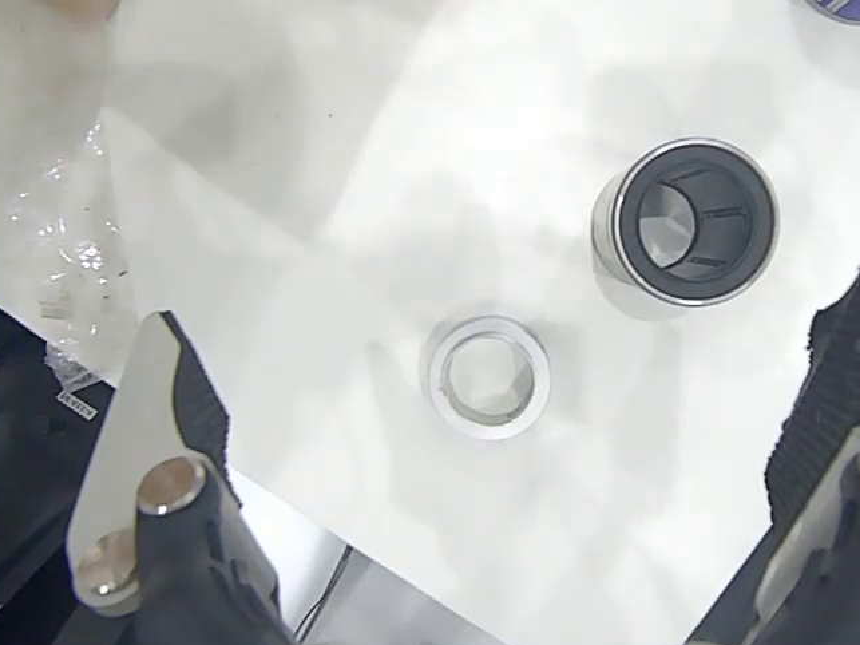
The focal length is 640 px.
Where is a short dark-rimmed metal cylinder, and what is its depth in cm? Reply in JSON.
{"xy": [688, 224], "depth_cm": 25.8}
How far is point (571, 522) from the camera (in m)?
0.27
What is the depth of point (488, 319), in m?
0.26
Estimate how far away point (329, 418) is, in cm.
27.1
